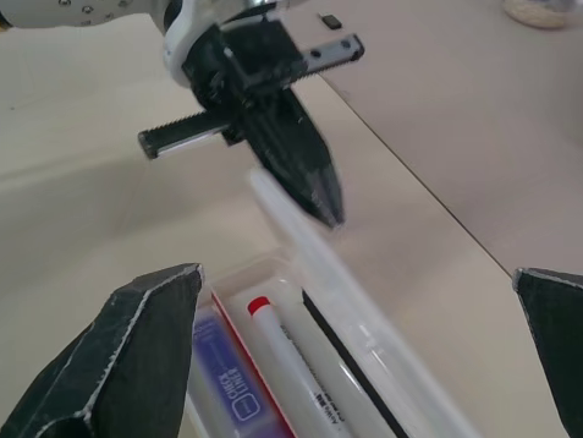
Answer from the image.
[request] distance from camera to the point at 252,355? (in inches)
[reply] 10.6 inches
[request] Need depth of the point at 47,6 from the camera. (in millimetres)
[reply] 258 millimetres
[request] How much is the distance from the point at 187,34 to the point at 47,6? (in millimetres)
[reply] 82 millimetres
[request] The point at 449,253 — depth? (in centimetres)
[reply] 32.4 centimetres
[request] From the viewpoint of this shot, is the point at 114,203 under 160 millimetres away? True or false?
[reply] False
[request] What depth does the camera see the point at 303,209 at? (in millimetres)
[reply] 239 millimetres
